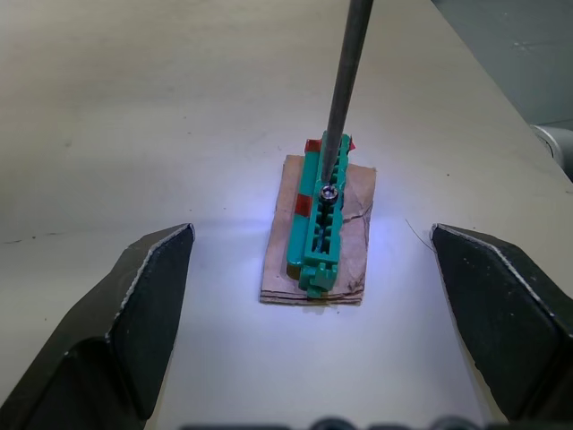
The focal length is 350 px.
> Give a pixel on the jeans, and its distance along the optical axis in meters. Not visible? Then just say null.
null
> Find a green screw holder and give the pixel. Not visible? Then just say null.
322,223
